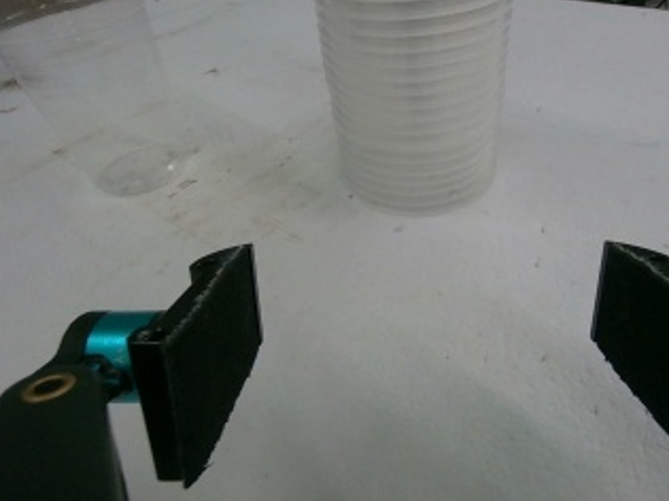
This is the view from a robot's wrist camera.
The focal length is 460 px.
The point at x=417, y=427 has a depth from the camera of 124 millimetres.
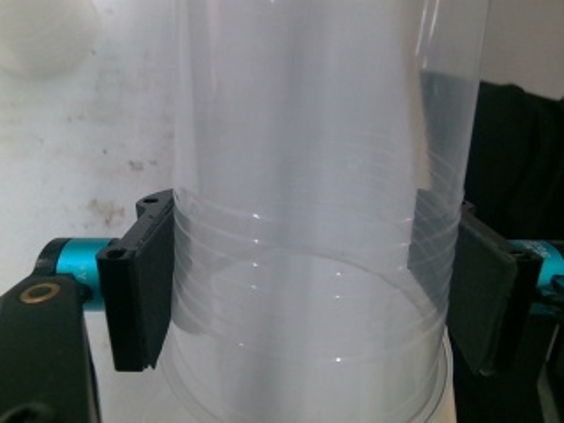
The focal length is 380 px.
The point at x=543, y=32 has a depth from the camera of 977 millimetres.
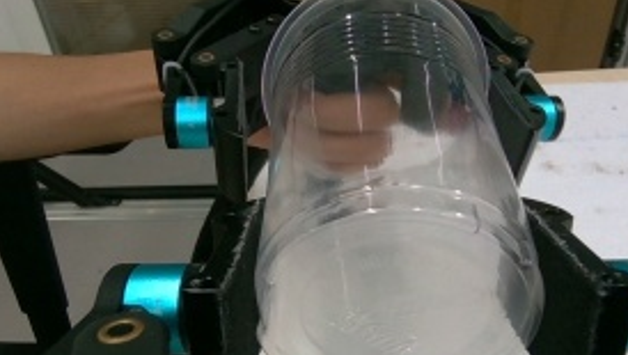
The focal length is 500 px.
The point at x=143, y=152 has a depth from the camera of 1743 millimetres.
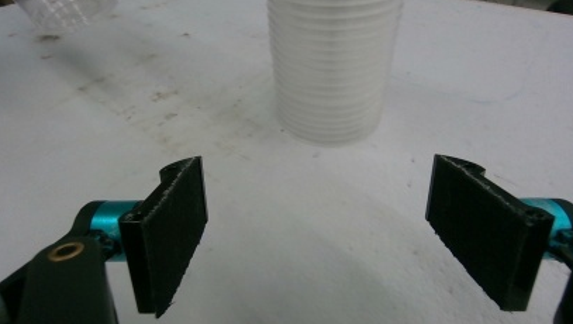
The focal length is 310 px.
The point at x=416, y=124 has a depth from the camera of 198 millimetres.
